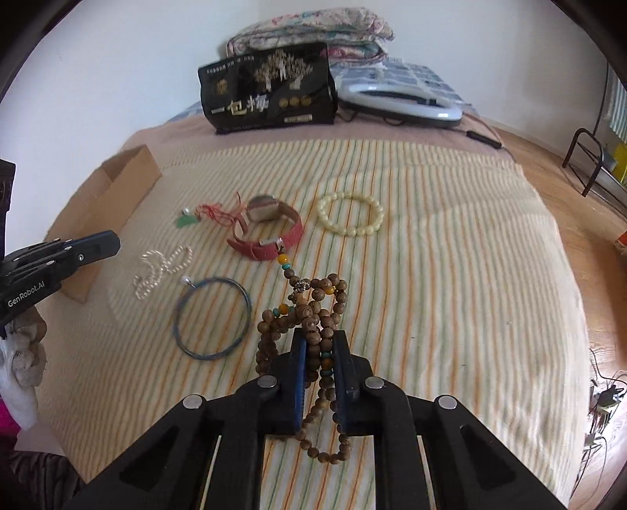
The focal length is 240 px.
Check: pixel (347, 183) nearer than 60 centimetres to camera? yes
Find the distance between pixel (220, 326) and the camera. 17 centimetres
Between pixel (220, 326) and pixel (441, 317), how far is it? 16 centimetres
